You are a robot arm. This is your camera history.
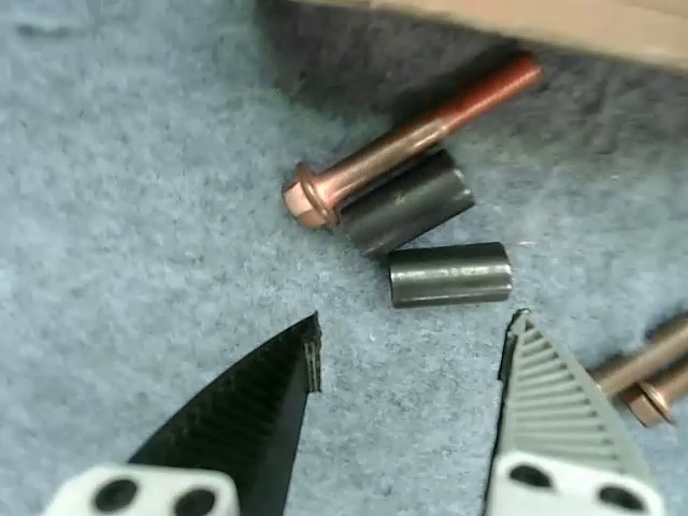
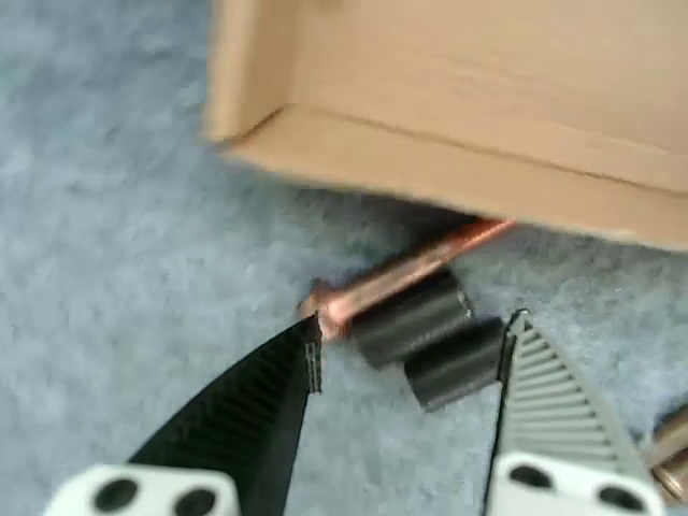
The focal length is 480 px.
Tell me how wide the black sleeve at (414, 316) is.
I'd say 17 millimeters.
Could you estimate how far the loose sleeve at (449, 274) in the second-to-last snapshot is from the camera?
It's 141 millimeters away.
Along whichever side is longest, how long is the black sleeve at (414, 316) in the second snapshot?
Approximately 36 millimeters.
